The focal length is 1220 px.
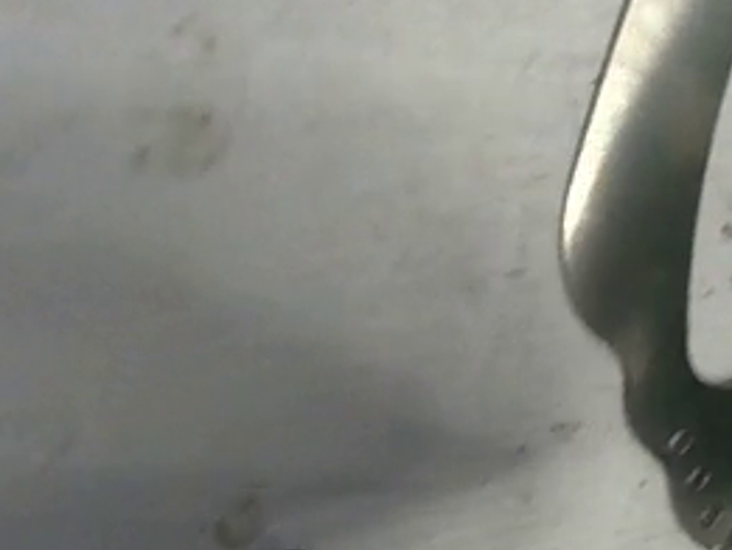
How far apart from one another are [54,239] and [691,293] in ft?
0.29

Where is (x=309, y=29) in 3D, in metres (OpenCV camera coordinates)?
(-0.005, -0.023, 0.124)

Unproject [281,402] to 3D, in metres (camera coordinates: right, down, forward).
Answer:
(-0.009, 0.015, 0.139)

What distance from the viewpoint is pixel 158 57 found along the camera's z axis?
0.386ft

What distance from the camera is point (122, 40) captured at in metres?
0.12

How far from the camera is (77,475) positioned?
129 millimetres

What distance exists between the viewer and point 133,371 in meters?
0.13

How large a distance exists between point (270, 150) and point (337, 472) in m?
0.04

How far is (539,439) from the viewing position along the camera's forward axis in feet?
0.53

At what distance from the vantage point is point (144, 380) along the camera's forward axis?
0.13m

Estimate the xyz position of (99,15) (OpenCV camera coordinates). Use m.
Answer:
(-0.022, -0.022, 0.114)

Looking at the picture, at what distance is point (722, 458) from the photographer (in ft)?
0.61

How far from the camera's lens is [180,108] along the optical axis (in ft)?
0.39

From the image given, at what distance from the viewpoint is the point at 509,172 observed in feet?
0.47
